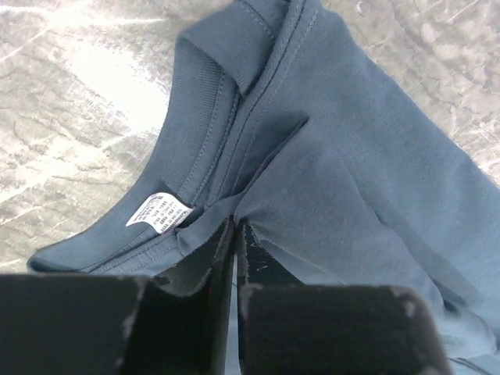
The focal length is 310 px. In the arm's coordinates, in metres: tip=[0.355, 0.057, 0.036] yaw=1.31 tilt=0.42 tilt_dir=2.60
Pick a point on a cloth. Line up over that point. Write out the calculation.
Cloth: pixel (305, 195)
Going straight down, the gripper lands at: (235, 215)
Offset right in the image ≈ 0.035 m
Offset up in the image ≈ 0.012 m
Image right, in the arm's axes = (cos(yaw), sin(yaw)) = (cos(1.31), sin(1.31)) = (0.258, 0.966)
Image up, in the arm's axes = (-sin(yaw), cos(yaw)) = (-0.966, 0.258)
Move = offset right × image right + offset up × image up = 0.035 × (0.258, 0.966) + 0.012 × (-0.966, 0.258) = (-0.003, 0.037) m
New position = tip + move = (0.355, 0.057) + (-0.003, 0.037) = (0.352, 0.094) m
Distance to move = √((-0.003)² + 0.037²) = 0.037 m
Lined up before the move (within 0.02 m)? 0.037 ≥ 0.02, so no
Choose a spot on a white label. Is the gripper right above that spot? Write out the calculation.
White label: pixel (160, 212)
Going straight down, the gripper lands at: (235, 215)
Offset right in the image ≈ -0.039 m
Offset up in the image ≈ -0.003 m
Image right, in the arm's axes = (cos(yaw), sin(yaw)) = (cos(1.31), sin(1.31)) = (0.258, 0.966)
Image up, in the arm's axes = (-sin(yaw), cos(yaw)) = (-0.966, 0.258)
Move = offset right × image right + offset up × image up = -0.039 × (0.258, 0.966) + (-0.003) × (-0.966, 0.258) = (-0.007, -0.038) m
New position = tip + move = (0.355, 0.057) + (-0.007, -0.038) = (0.348, 0.019) m
Distance to move = √((-0.007)² + (-0.038)²) = 0.039 m
Lined up (within 0.02 m)? 0.039 ≥ 0.02, so no
